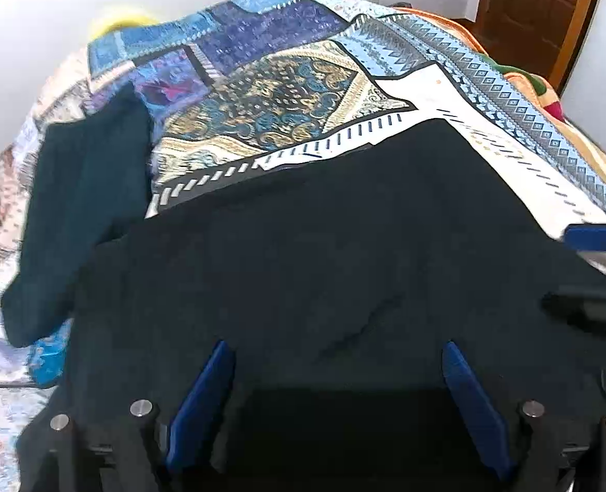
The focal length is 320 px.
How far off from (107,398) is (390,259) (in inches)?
6.33

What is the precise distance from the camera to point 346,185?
171 millimetres

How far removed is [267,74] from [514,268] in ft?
0.97

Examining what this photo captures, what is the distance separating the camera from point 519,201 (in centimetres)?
16.2

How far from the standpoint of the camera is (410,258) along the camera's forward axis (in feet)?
0.47

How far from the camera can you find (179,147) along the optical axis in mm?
260

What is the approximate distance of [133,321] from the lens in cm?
14.8

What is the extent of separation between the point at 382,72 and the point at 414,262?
277 millimetres

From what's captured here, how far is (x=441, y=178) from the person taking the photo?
171mm

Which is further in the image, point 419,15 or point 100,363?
point 419,15

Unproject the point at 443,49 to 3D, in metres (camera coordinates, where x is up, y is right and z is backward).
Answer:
(0.265, 0.178, -0.334)

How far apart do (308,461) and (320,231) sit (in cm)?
10.5

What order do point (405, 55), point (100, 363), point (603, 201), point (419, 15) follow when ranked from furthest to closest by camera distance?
point (419, 15) → point (405, 55) → point (603, 201) → point (100, 363)

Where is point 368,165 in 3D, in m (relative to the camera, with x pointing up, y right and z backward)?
(0.047, 0.037, -0.177)

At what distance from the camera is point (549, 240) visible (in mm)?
144

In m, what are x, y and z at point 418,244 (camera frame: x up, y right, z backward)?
(0.001, 0.056, -0.148)

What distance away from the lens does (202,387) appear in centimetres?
8.3

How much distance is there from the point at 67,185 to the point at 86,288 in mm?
215

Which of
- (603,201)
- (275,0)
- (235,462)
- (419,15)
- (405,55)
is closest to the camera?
(235,462)

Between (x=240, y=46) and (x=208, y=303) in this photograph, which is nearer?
(x=208, y=303)

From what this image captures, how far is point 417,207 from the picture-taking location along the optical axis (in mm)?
161

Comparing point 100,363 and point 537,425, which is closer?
point 537,425

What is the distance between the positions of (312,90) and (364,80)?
6.4cm
